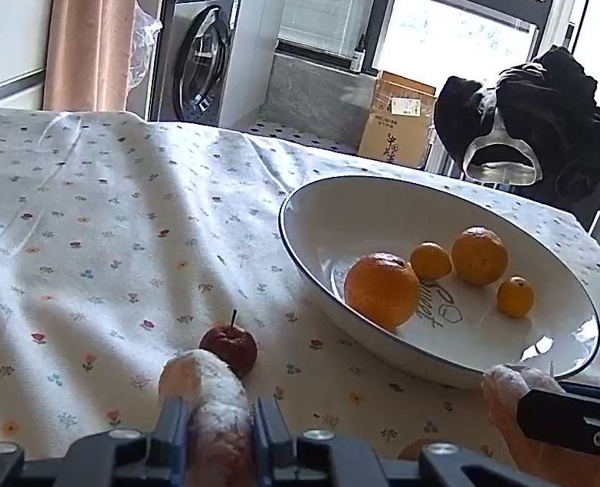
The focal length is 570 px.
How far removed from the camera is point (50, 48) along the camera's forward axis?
1.083 metres

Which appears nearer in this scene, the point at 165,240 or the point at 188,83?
the point at 165,240

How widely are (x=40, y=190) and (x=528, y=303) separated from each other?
33.2 centimetres

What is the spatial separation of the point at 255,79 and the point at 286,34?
388 millimetres

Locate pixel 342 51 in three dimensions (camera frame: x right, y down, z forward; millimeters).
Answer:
(233, -982, 2809)

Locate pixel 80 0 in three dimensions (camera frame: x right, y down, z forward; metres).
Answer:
(-0.448, -0.526, 1.068)

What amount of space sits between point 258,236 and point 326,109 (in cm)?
258.7

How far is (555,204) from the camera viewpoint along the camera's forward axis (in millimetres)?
1187

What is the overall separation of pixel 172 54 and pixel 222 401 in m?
1.684

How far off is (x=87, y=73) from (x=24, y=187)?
90.9 centimetres

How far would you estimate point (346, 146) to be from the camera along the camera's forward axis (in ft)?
9.310

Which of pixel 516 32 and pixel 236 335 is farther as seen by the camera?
pixel 516 32

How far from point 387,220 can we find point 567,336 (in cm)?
14.7

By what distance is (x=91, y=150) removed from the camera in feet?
1.419

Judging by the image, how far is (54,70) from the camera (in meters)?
1.103

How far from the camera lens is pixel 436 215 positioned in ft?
1.337

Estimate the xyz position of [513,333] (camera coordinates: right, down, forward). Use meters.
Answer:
(0.136, 0.055, 0.339)

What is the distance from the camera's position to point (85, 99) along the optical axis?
1183mm

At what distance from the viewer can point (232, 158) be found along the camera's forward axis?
47.6cm

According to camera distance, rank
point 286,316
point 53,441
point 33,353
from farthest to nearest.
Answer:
1. point 286,316
2. point 33,353
3. point 53,441

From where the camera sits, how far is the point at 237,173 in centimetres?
45.6

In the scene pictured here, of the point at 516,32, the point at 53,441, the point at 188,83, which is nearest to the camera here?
the point at 53,441

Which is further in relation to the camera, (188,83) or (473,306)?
(188,83)
